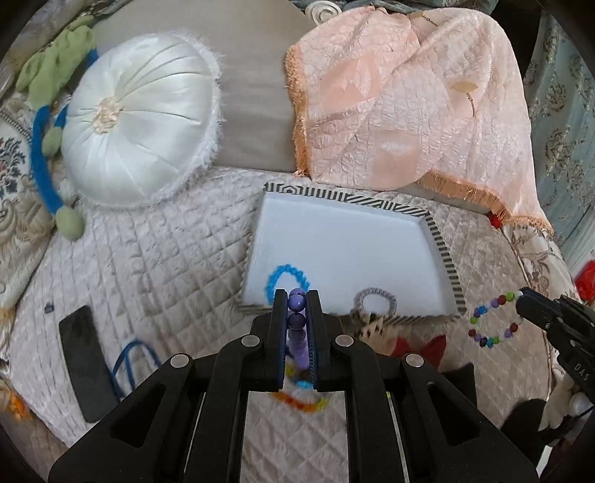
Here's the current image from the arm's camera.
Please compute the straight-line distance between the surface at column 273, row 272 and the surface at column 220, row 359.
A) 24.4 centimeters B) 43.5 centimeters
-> A
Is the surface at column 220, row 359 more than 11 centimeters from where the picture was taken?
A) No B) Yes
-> A
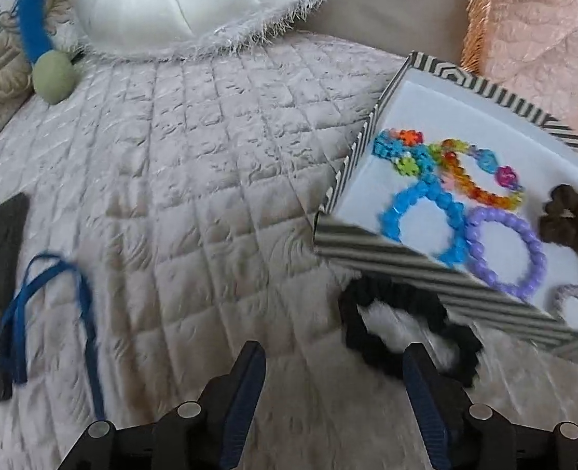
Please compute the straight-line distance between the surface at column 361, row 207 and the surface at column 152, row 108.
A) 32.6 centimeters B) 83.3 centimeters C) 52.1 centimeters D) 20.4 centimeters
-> D
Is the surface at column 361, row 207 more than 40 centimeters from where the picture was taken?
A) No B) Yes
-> A
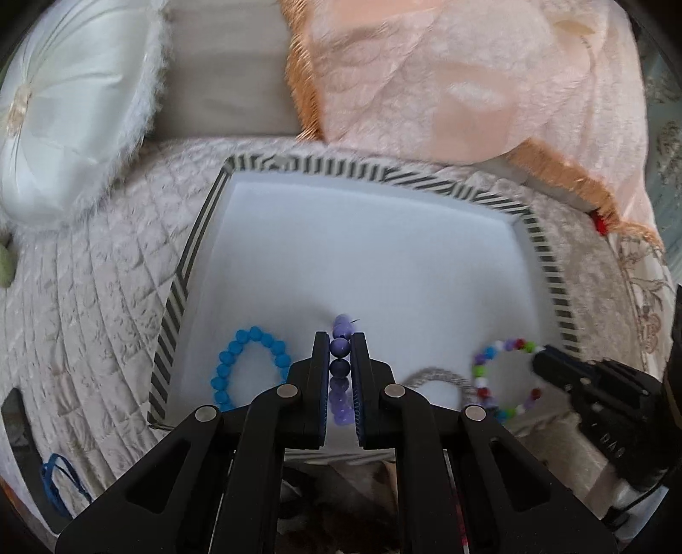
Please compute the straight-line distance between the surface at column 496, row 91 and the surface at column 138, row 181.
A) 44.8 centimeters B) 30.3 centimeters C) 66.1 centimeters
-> A
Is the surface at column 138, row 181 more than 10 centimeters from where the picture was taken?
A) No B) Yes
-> B
